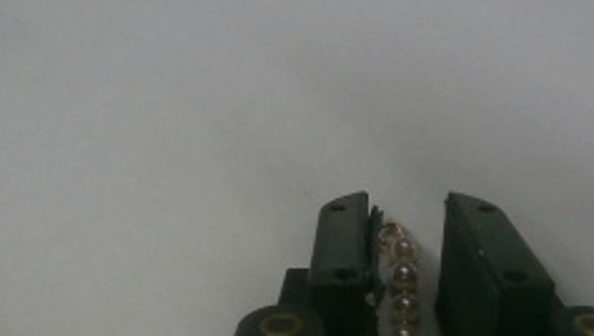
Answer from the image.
Q1. Less than 5 centimetres between the lens and the point at (520, 221)? (yes/no)
A1. No

Q2. Find the distance between the point at (407, 91) and the camera. Roughly is fine. Reply in plain English.
A2. Somewhere near 14 centimetres.

Q3. Tell me the distance from the viewpoint to the point at (136, 272). Roughly is fine. Reply in plain English.
A3. Estimated at 12 centimetres.

Q4. How much distance separates the camera from the point at (560, 86)? Roughly is fine. Reply in plain English.
A4. Looks like 13 centimetres.

Q5. The point at (409, 264) — depth? Roughly is fine. Reply in plain English.
A5. About 9 centimetres.

Q6. Guess how far the point at (73, 48) is from the lens. Roughly is fine. Reply in plain English.
A6. 16 centimetres, roughly.

Q7. Is the point at (179, 199) out past 30 centimetres from the camera? (yes/no)
A7. No

Q8. I need the actual distance from the point at (136, 272) to the point at (73, 48), not the on-screen one. Roughly is fine. Reply in plain English.
A8. Approximately 7 centimetres.

